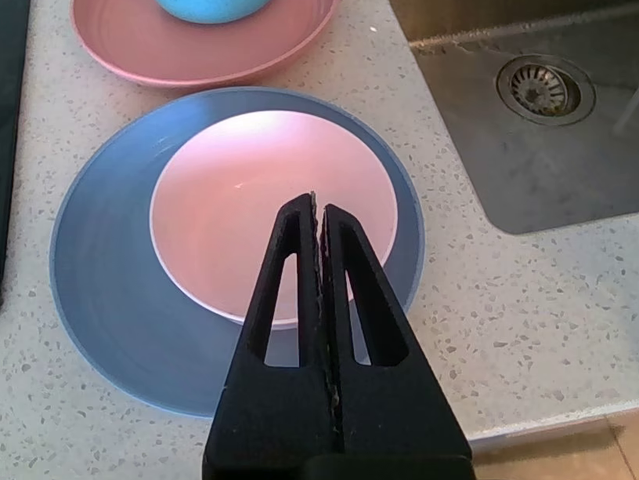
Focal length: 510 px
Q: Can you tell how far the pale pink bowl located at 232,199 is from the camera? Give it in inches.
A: The camera depth at the pale pink bowl located at 232,199 is 11.3 in.
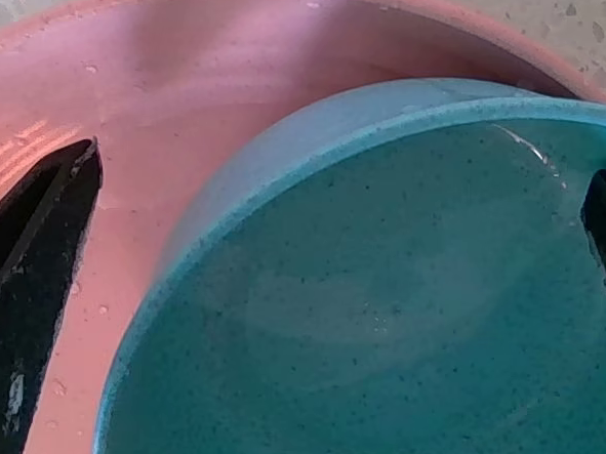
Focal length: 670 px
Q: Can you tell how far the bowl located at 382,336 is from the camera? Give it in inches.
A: The camera depth at the bowl located at 382,336 is 5.8 in.
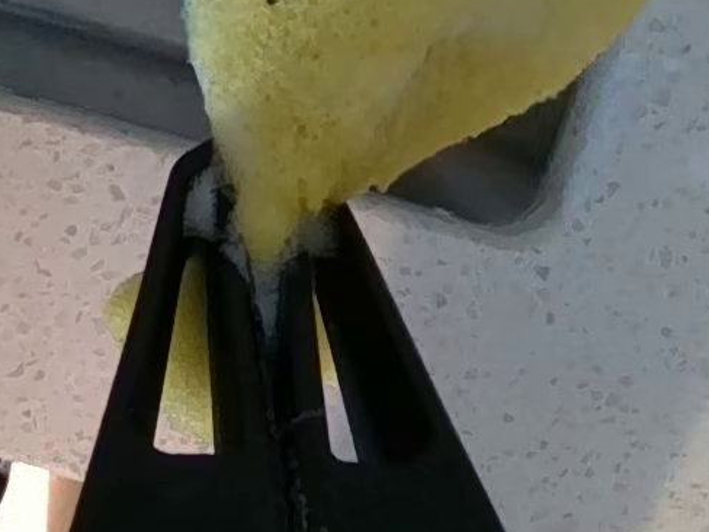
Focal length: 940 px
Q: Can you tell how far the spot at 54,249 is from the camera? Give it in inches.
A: The camera depth at the spot at 54,249 is 9.9 in.
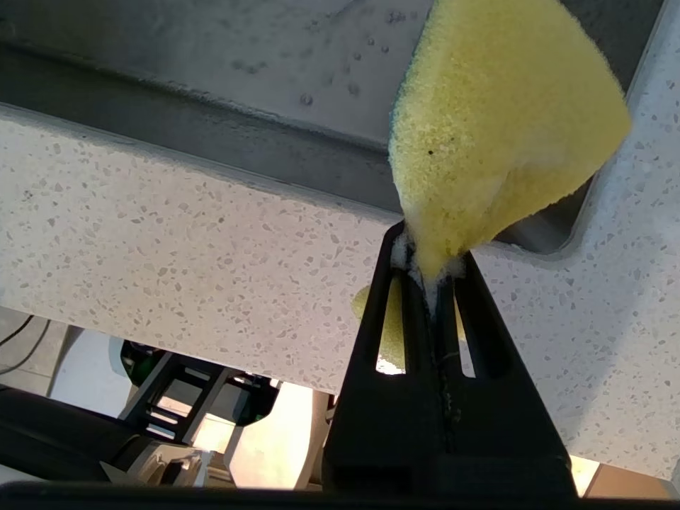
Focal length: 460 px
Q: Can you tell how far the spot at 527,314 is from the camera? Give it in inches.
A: The camera depth at the spot at 527,314 is 8.9 in.
